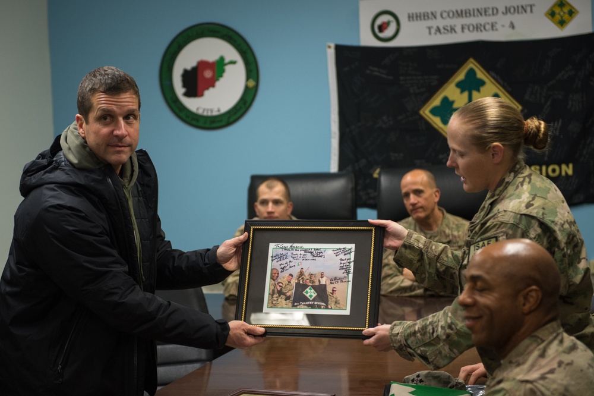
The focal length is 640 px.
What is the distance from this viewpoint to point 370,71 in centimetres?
502

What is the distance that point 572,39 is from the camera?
4.75 metres

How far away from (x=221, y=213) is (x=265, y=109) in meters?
0.93

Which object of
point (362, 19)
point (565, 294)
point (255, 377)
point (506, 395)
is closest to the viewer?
point (506, 395)

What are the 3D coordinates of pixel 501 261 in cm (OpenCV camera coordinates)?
(37, 12, 117)

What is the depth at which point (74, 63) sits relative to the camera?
5.48 meters

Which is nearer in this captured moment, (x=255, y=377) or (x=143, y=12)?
(x=255, y=377)

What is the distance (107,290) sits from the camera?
1.69 metres

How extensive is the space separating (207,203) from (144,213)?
11.3 ft

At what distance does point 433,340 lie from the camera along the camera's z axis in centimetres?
162

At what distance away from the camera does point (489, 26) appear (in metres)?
4.89

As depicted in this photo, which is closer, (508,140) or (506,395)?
(506,395)

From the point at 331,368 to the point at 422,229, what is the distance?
2.18 meters

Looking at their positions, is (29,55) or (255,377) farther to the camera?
(29,55)

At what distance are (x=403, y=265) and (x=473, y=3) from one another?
3503mm

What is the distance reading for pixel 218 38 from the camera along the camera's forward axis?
525 cm

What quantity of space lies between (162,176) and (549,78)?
10.4 ft

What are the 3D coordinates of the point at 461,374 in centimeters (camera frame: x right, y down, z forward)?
(47, 50, 183)

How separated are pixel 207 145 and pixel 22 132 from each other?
142 cm

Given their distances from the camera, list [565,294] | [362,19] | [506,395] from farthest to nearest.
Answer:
[362,19], [565,294], [506,395]

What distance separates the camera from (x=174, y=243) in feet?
17.8

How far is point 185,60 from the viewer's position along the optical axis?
209 inches

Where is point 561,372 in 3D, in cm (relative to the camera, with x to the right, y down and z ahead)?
(46, 31, 113)
